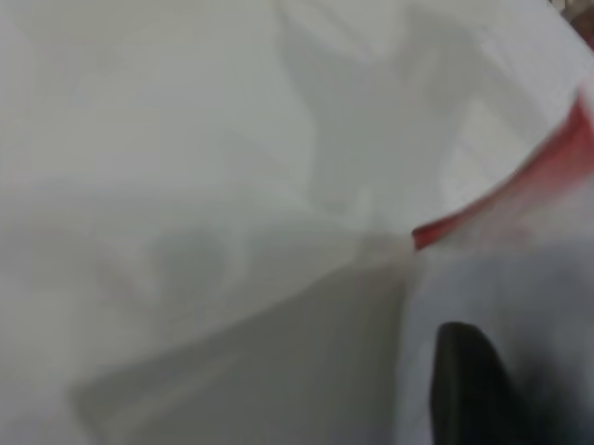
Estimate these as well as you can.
[request] Identify the one closer to the camera: pixel (118, 421) or pixel (112, 181).
[reply] pixel (118, 421)
[request] Could you work out the distance between pixel (112, 181) and pixel (127, 412), in centimeters?
[reply] 8.9 cm
[request] Between pixel (250, 101) and pixel (115, 178), what's the distance, in centimeters?
[reply] 9.3 cm
[request] How far is pixel (127, 412) from where the picture was taken, in centimeters?
[reply] 19.6 cm
[request] Is pixel (211, 197) more remote from the camera than pixel (250, 101)?
[reply] no
[request] i need the depth for pixel (115, 178)
Measure in centimeters.
[reply] 23.9 cm
[request] Give me the depth of pixel (271, 77). Measure in centimeters.
[reply] 32.6 cm
